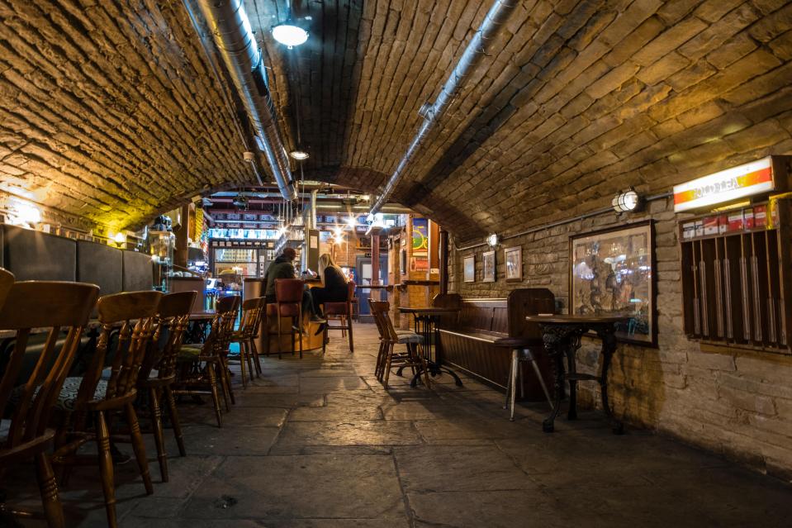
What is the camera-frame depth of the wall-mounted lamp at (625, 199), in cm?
414.5
